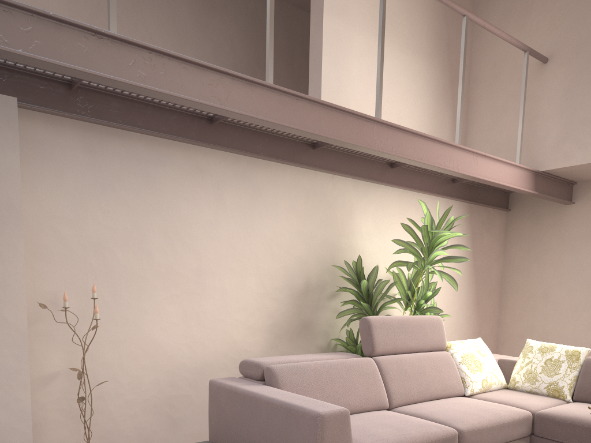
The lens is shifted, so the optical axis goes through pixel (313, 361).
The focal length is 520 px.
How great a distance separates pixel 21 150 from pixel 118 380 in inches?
54.7

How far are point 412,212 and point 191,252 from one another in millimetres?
2264

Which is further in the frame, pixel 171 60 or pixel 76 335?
pixel 76 335

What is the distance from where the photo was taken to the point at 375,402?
3163mm

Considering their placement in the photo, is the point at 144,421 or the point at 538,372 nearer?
the point at 144,421

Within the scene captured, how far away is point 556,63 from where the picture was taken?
4574mm

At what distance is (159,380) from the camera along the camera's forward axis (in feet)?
11.4

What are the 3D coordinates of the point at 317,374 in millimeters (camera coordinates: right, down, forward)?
(22, 76, 2970)

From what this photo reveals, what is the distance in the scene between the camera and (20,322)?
275cm

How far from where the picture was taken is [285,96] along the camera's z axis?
9.83 ft

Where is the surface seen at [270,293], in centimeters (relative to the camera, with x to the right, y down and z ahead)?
(-32, -51, 394)

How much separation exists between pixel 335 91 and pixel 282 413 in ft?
9.94

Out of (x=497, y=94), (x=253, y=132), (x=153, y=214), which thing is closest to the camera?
(x=153, y=214)

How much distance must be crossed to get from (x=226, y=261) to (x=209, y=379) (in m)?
0.84

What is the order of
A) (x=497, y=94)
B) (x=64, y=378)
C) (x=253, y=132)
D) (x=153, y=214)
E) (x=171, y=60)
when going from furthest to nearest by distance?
(x=497, y=94) > (x=253, y=132) > (x=153, y=214) > (x=64, y=378) > (x=171, y=60)

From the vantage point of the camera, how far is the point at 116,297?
3230 mm

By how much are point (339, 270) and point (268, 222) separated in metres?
0.78

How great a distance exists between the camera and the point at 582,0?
4.38 meters

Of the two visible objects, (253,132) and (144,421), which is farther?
(253,132)

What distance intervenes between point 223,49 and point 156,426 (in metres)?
4.12

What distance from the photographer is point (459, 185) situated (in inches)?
203

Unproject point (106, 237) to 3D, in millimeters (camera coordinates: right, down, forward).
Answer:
(-1245, -746, 3151)

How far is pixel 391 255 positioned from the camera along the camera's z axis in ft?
15.4
